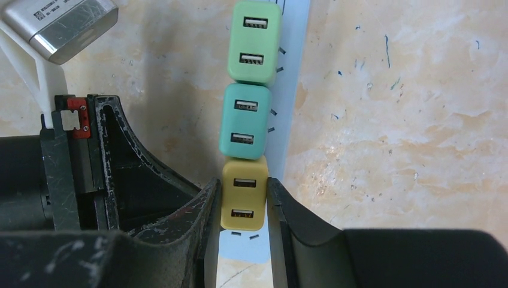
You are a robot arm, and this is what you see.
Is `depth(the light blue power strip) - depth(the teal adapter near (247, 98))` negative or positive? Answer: positive
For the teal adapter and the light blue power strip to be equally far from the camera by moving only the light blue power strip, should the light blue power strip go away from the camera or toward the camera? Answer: toward the camera
